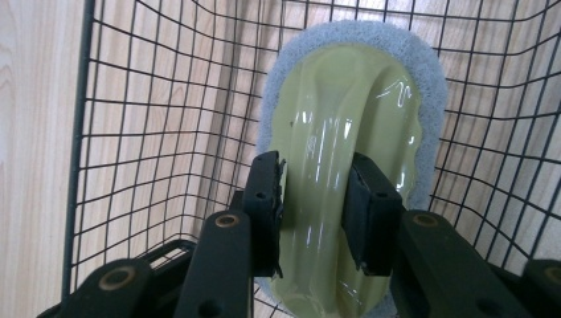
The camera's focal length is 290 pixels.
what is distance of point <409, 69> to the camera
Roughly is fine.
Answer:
The depth is 11 centimeters.
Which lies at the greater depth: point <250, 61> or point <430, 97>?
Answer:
That would be point <250, 61>.
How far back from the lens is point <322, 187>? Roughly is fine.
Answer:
Roughly 9 centimeters.
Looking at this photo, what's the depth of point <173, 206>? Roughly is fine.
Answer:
18 centimeters, roughly.
